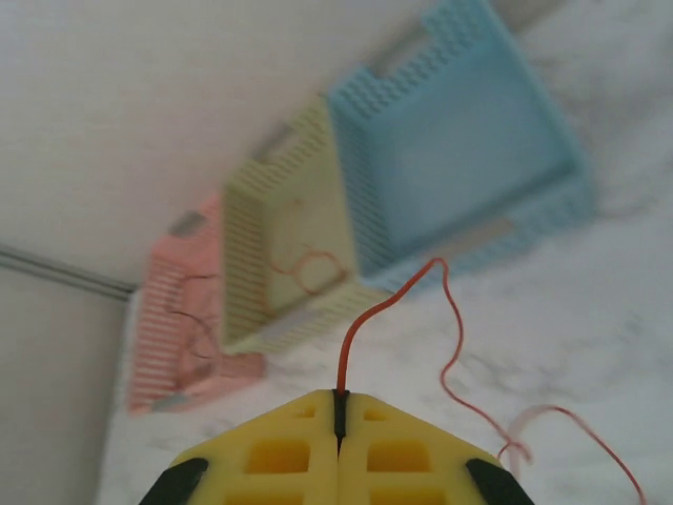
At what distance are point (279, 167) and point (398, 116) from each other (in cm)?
19.3

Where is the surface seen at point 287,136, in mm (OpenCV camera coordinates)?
(-70, -171, 593)

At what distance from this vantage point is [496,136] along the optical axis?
443 millimetres

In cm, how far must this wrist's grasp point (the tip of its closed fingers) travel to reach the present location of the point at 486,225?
26.6

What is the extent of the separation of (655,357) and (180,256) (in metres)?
0.683

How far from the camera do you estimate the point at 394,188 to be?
51.1 centimetres

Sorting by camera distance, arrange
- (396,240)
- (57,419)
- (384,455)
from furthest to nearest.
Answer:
(57,419) > (396,240) > (384,455)

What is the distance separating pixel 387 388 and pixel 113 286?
29.43 inches

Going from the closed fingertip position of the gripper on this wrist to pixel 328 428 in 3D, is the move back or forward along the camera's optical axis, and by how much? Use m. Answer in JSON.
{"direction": "back", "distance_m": 0.020}

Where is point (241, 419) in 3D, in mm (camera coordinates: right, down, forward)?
(-126, 216, 546)

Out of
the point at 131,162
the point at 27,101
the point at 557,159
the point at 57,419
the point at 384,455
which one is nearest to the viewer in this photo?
the point at 384,455

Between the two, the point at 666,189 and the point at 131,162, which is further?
the point at 131,162

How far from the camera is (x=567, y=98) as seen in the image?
0.408 metres

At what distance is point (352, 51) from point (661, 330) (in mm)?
427

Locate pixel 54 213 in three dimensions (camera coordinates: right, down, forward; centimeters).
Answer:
(-48.2, -7.3, 70.2)

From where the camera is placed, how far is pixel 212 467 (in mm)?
61

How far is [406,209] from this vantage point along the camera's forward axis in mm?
487

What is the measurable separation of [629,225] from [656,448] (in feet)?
0.546

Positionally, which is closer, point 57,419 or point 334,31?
point 334,31

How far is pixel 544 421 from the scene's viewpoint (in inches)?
12.82

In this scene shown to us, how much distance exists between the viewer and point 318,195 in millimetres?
596

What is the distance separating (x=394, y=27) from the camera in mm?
485

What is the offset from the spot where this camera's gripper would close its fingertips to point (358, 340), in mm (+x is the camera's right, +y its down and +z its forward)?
(24, 60, 378)

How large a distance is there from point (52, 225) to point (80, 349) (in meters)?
0.268

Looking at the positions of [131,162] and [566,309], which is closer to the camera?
[566,309]

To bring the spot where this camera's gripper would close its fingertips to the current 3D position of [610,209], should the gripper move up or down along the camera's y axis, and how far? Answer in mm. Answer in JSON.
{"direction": "up", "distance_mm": 74}

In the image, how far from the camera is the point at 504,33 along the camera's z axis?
1.239ft
